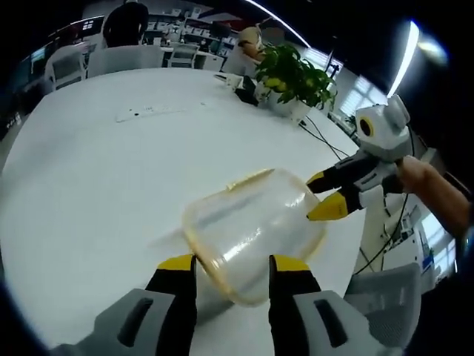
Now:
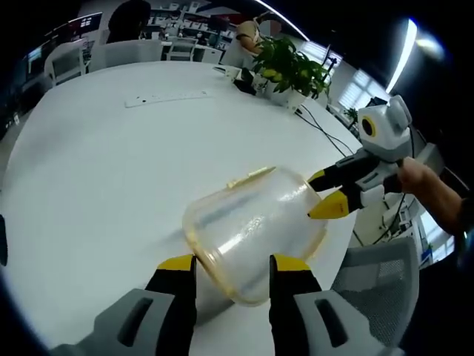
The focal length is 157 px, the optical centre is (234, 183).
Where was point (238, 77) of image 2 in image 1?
[240, 86]
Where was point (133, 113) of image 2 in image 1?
[126, 127]
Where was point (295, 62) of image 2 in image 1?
[300, 71]
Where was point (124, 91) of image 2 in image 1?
[118, 101]
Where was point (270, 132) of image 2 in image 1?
[274, 148]
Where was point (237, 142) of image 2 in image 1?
[239, 161]
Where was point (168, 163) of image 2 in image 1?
[162, 190]
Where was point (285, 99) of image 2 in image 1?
[289, 110]
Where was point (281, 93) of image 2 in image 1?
[284, 104]
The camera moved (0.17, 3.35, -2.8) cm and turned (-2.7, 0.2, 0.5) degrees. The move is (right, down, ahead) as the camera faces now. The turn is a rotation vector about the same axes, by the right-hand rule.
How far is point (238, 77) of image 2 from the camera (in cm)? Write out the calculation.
Same point in image 1: (240, 86)
Lens distortion: too large to triangulate
Depth by eye ≈ 73.5 cm
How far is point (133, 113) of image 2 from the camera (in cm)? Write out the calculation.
Same point in image 1: (126, 127)
Lens distortion: too large to triangulate
Depth by eye ≈ 28.4 cm
